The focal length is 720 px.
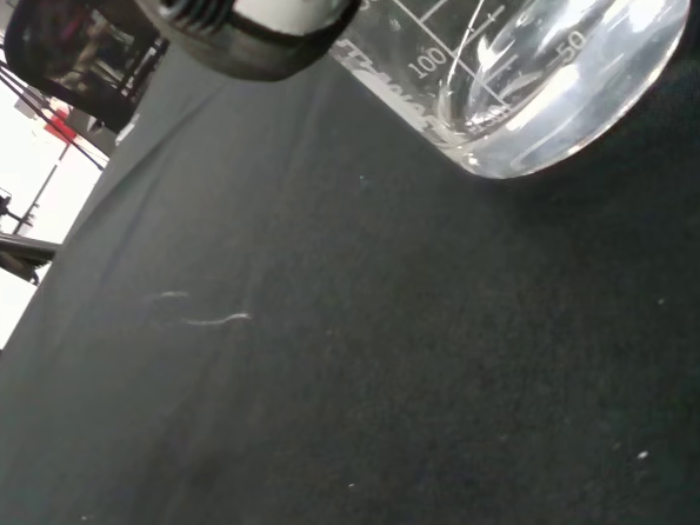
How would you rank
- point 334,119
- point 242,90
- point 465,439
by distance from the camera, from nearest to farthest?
1. point 465,439
2. point 334,119
3. point 242,90

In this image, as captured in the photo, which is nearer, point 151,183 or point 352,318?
point 352,318

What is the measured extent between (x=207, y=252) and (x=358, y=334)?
15.8cm

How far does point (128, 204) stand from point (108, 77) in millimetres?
1724

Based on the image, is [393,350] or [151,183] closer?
[393,350]

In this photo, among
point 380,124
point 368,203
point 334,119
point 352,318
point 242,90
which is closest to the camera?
point 352,318

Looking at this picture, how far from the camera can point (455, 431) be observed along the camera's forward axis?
0.14 metres

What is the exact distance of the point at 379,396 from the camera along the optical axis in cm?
16.4

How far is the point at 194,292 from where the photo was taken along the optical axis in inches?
12.29

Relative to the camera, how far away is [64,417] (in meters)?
0.37

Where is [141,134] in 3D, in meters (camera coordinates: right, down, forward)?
(-0.205, -0.126, 0.710)

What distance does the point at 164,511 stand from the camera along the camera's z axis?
220 millimetres

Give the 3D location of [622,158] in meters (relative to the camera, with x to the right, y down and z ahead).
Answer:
(0.054, -0.021, 0.143)

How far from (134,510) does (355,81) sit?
18.1cm

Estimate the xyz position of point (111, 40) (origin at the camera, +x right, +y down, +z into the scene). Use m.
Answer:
(-0.686, -0.638, 2.083)

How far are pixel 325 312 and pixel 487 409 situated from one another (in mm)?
80

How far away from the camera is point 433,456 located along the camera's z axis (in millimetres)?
140

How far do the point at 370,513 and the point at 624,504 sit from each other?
0.06 meters

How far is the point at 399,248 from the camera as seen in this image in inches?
7.59

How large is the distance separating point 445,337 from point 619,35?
69mm

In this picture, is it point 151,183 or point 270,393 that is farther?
point 151,183

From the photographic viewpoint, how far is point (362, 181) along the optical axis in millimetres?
235

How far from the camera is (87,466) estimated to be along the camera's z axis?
299 mm
